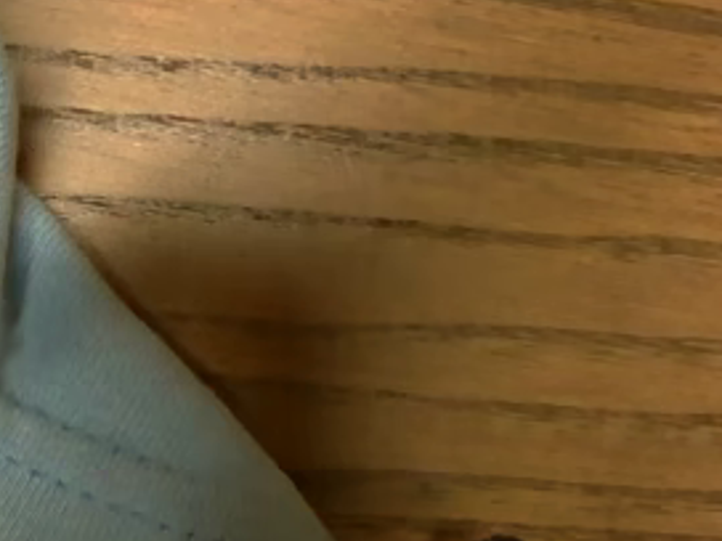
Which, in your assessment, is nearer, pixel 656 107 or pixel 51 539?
pixel 51 539

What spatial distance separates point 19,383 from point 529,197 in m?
0.065

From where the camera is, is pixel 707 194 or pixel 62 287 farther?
pixel 707 194

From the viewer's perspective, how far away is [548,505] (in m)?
0.111

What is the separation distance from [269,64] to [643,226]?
0.167 ft

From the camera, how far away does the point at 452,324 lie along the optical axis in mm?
108

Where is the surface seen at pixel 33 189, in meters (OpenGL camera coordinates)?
(-0.038, 0.010, -0.097)

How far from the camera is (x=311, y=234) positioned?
0.342 feet

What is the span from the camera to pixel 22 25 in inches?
3.81

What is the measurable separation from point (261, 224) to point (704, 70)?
0.060m

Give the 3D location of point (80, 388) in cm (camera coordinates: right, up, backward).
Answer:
(-3.2, -1.3, -9.4)

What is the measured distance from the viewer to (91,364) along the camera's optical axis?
0.095m

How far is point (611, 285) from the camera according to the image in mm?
113

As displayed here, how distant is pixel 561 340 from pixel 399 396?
0.071 ft

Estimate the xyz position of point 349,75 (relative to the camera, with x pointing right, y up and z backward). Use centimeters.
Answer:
(-0.2, 2.4, -10.6)

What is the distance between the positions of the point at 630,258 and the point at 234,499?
57 millimetres

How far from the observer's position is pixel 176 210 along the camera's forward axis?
0.330ft

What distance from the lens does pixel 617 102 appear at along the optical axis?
114 mm

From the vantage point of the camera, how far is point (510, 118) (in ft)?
0.362

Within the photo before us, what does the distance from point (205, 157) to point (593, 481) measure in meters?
0.062
